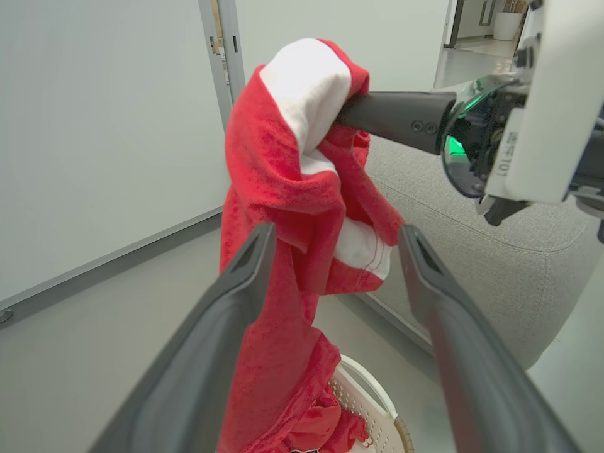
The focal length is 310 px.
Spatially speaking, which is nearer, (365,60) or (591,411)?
(591,411)

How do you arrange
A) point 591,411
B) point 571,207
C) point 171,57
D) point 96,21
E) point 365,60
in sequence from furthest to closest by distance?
1. point 365,60
2. point 171,57
3. point 96,21
4. point 591,411
5. point 571,207

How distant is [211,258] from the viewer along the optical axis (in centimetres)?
88.9

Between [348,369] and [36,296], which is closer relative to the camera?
[348,369]

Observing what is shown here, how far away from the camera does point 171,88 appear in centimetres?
72.8

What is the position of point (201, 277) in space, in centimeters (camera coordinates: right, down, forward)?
(-26.6, 13.5, 83.1)

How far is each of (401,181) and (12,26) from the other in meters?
0.701

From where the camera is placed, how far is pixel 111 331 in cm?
70.2

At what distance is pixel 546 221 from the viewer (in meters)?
0.381

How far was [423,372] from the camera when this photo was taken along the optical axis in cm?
58.2

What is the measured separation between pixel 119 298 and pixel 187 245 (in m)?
0.233

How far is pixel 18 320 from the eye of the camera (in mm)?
733

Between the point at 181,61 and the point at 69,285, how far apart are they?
630mm

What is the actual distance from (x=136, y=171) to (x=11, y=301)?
15.72 inches

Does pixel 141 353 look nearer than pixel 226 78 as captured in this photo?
Yes

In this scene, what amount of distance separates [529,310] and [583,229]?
0.460 ft

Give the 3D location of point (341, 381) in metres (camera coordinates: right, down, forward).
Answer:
(0.061, 0.242, 0.464)

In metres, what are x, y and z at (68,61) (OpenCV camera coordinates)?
(-0.435, -0.308, 0.595)

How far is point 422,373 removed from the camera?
580 mm

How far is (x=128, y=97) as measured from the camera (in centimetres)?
68.2

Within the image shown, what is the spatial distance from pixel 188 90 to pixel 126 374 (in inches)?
25.08

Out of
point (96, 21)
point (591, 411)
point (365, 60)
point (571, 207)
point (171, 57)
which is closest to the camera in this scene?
point (571, 207)

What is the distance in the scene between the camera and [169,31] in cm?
67.7
